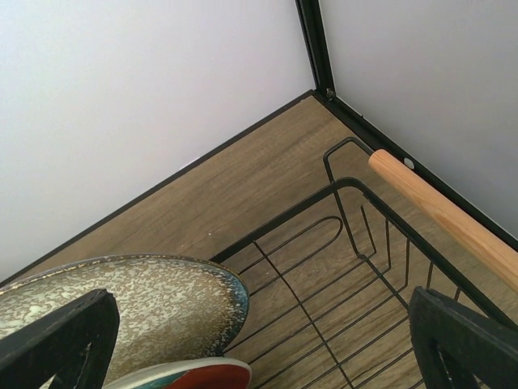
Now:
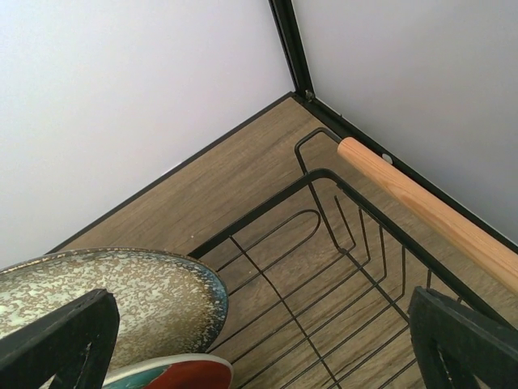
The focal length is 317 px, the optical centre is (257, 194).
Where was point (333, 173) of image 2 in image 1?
[360, 183]
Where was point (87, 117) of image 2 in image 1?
[109, 112]
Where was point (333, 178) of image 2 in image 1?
[360, 188]
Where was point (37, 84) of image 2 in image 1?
[62, 78]
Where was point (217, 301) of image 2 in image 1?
[238, 304]
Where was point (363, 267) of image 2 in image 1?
[383, 274]
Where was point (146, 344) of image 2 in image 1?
[167, 343]
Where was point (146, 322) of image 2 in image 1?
[169, 323]
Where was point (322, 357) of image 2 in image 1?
[339, 363]
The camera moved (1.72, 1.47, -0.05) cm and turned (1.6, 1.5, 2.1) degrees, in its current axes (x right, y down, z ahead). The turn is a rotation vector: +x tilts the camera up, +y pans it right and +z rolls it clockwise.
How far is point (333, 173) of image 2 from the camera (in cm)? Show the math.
Same point in image 1: (360, 183)
Lens distortion: small
With the camera's turn undone = (360, 183) rotated by (-1.6, -1.5, -2.1) degrees = (351, 188)
Shift in x = 351 - 333 = 18 px
Pixels from centre = 351 - 257 = 94 px
Depth = (focal length * move right - pixels from centre * move ahead) / shift = (317 * 1.72 - 94 * (-0.05)) / 18 = (545.24 - (-4.7)) / 18 = 549.94 / 18 = 30.6 cm
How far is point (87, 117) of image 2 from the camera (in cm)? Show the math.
Same point in image 1: (109, 112)
Lens distortion: small
With the camera's turn undone = (109, 112) rotated by (-1.6, -1.5, -2.1) degrees = (97, 126)
Shift in x = 97 - 87 = 10 px
Pixels from centre = 97 - 257 = -160 px
Depth = (focal length * move right - pixels from centre * move ahead) / shift = (317 * 1.72 - (-160) * (-0.05)) / 10 = (545.24 - 8) / 10 = 537.24 / 10 = 53.7 cm
